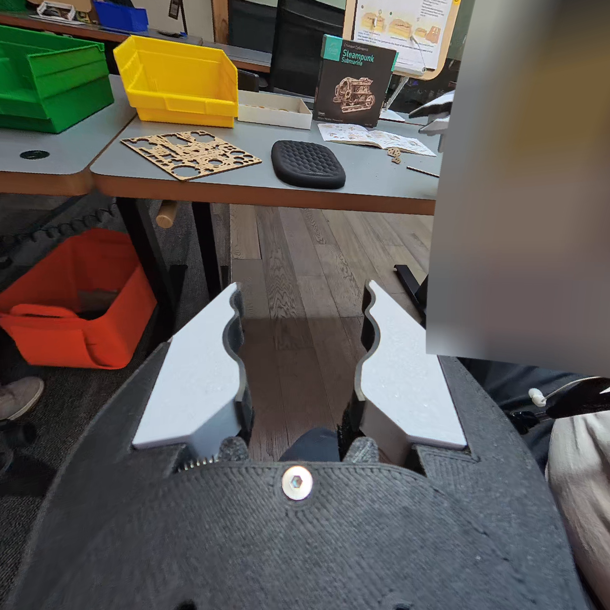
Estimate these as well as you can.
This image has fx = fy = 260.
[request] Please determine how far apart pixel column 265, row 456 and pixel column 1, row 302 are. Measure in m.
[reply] 0.885 metres
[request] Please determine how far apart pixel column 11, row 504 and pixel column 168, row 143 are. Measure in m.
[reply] 0.951 metres
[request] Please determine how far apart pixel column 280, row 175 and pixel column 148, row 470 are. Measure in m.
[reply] 0.456 metres
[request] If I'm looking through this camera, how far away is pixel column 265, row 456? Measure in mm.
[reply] 791 millimetres
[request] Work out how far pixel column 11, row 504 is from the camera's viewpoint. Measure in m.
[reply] 0.643 metres
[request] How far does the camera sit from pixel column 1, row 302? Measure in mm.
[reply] 732 millimetres
